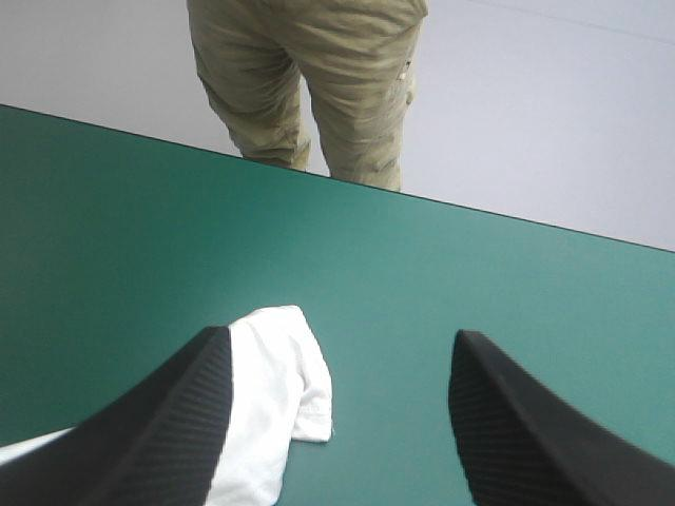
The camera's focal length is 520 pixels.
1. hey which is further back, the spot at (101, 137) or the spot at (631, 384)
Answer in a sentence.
Of the spot at (101, 137) and the spot at (631, 384), the more distant from the viewpoint is the spot at (101, 137).
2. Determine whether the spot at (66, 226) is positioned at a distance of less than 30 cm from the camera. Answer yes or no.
No.
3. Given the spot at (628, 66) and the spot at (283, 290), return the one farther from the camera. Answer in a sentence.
Of the spot at (628, 66) and the spot at (283, 290), the one with the larger depth is the spot at (628, 66).
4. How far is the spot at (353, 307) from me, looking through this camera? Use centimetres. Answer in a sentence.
The camera is separated from the spot at (353, 307) by 44.0 cm.
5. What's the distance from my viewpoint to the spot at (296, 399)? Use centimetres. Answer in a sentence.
The spot at (296, 399) has a depth from the camera of 37.1 cm.
